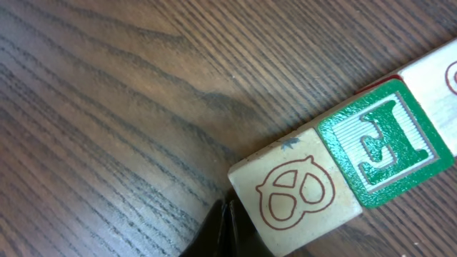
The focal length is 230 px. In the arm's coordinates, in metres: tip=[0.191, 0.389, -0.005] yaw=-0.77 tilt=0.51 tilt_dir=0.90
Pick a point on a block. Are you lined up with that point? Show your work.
Block: pixel (297, 197)
Going straight down, the gripper lands at: (226, 209)
Gap right in the picture ≈ 0.023 m
Gap up in the picture ≈ 0.012 m
Picture right, in the arm's axes = (cos(yaw), sin(yaw)) = (cos(-0.77), sin(-0.77)) = (0.718, -0.696)
Picture up, in the arm's axes = (-sin(yaw), cos(yaw)) = (0.696, 0.718)
Move = gap right · picture right + gap up · picture up = 0.023 · (0.718, -0.696) + 0.012 · (0.696, 0.718) = (0.025, -0.007) m
New position = tip + move = (0.191, 0.389) + (0.025, -0.007) = (0.216, 0.382) m
Distance to move = √(0.025² + (-0.007)²) = 0.026 m
Lined up (within 0.02 m)? 0.026 ≥ 0.02, so no
